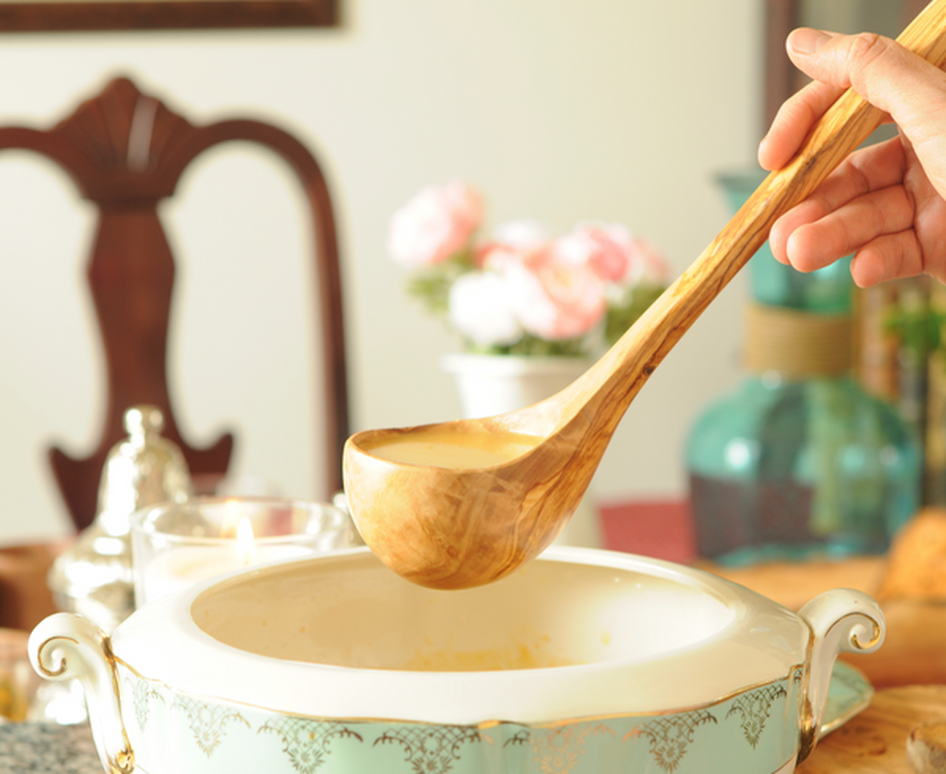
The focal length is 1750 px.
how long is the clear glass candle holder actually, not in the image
0.11 meters, roughly.
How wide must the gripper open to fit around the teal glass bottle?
About 0.17 meters, judging by the image.
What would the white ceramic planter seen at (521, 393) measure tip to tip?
0.15 meters or so.
